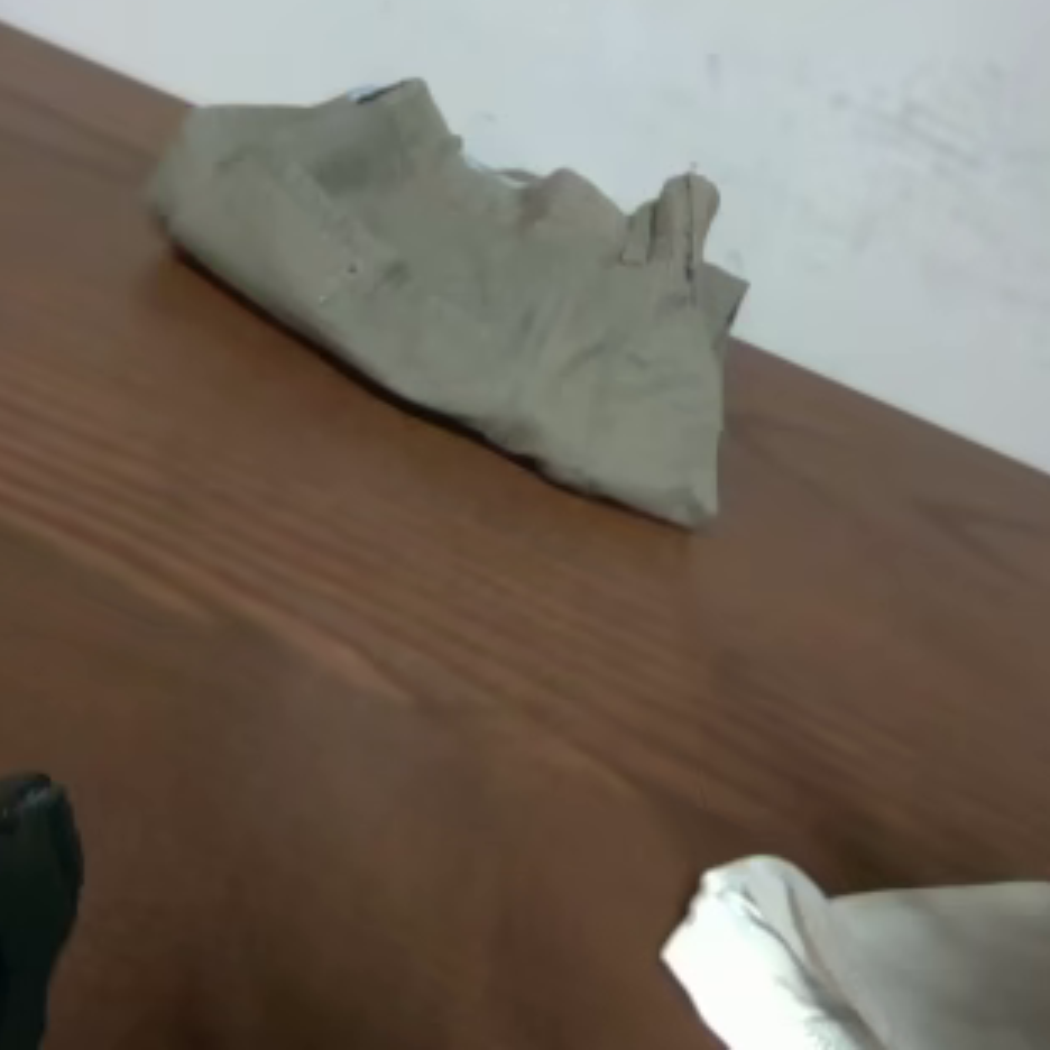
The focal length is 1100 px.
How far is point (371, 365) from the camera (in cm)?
43.4
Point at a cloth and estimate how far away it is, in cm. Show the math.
Pixel: (533, 307)
Edge pixels: (160, 172), (718, 360)
Span in the image = sqrt((718 - 160)**2 + (360 - 172)**2) = 589 px
Actual span ~ 24.9 cm
Distance = focal length * actual span / span in the image = 1100 * 24.9 / 589 = 46.5 cm
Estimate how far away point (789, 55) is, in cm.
55.5
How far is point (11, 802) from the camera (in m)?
0.086
